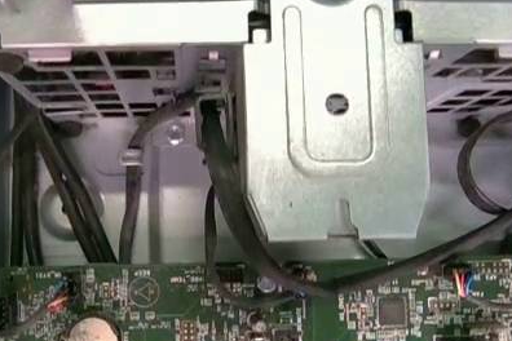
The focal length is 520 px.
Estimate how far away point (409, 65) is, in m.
0.136
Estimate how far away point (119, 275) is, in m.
0.211
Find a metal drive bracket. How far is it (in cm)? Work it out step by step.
Position in the image: (332, 102)
Edges: (242, 81), (421, 75)
Size in the image = sqrt((421 - 242)^2 + (81 - 75)^2) = 179 px
Physical size: about 4.8 cm
Depth = focal length * physical size / size in the image = 520 * 4.8 / 179 = 13.9 cm
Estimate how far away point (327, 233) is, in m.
0.132
